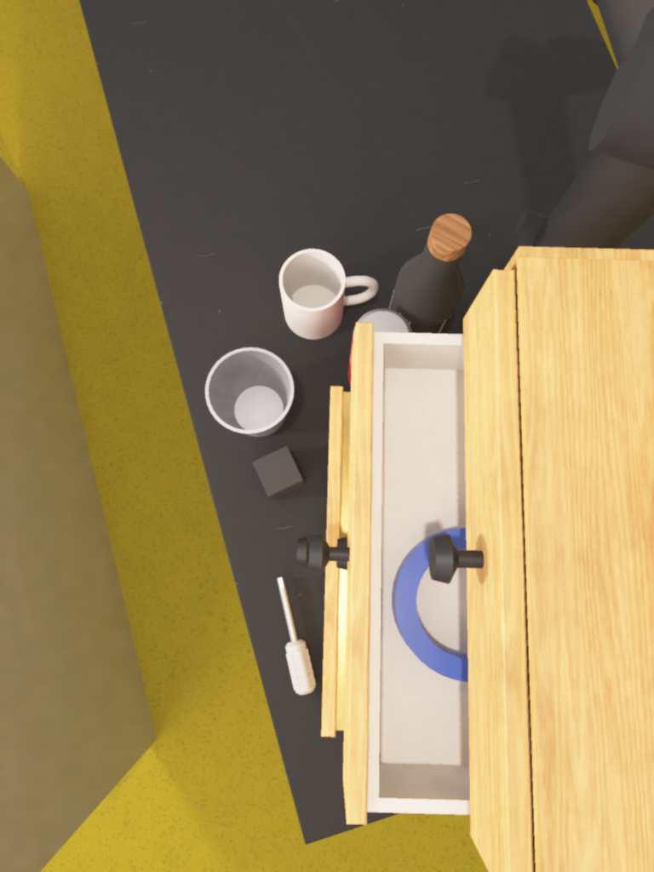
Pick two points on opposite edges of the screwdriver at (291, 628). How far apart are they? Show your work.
Physical size: about 11.4 cm
Edges: (279, 577), (306, 693)
Apparent size = sqrt((306 - 279)^2 + (693 - 577)^2) = 119 px
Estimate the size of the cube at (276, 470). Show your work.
Physical size: about 4.2 cm
Edges: (269, 454), (287, 491)
Apparent size = sqrt((287 - 269)^2 + (491 - 454)^2) = 41 px
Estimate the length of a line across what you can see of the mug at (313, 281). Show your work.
Physical size: about 8.0 cm
Edges: (291, 256), (342, 314)
Apparent size = sqrt((342 - 291)^2 + (314 - 256)^2) = 77 px
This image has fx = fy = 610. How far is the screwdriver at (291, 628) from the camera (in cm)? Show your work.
Depth = focal length * physical size / apparent size = 610 * 11.4 / 119 = 58.4 cm
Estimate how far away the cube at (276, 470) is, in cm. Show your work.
Depth = focal length * physical size / apparent size = 610 * 4.2 / 41 = 62.5 cm
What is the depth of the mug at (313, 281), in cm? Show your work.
Depth = focal length * physical size / apparent size = 610 * 8.0 / 77 = 63.4 cm
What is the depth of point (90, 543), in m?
1.24
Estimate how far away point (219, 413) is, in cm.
59.5
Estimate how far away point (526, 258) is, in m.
0.33
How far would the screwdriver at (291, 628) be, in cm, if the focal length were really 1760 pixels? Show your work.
Depth = focal length * physical size / apparent size = 1760 * 11.4 / 119 = 168.6 cm
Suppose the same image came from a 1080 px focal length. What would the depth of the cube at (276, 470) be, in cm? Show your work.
Depth = focal length * physical size / apparent size = 1080 * 4.2 / 41 = 110.6 cm
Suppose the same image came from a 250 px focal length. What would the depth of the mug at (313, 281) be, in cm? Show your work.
Depth = focal length * physical size / apparent size = 250 * 8.0 / 77 = 26.0 cm
